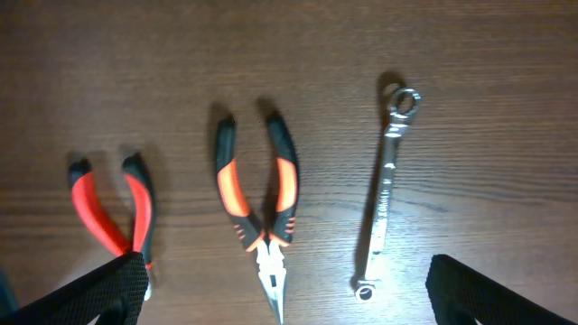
How far past the fingertips, in the pointing direction, is the steel wrench located at x=387, y=181? I need it in centimeters. No need to be exact. Return JSON.
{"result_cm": 11}

Whether the steel wrench located at x=387, y=181 is to the gripper's right. Return JSON.
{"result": true}

